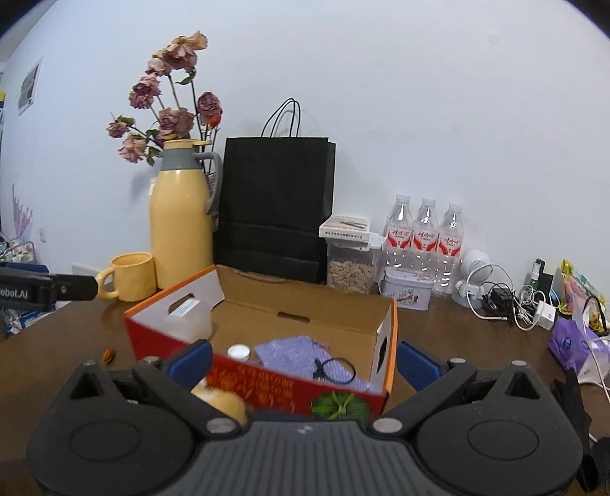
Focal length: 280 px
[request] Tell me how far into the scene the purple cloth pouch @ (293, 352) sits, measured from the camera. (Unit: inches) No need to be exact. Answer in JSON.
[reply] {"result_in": 15}
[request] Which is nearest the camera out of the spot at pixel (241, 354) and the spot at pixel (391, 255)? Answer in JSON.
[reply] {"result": "spot at pixel (241, 354)"}
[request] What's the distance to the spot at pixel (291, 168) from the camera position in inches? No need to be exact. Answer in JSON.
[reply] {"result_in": 22}
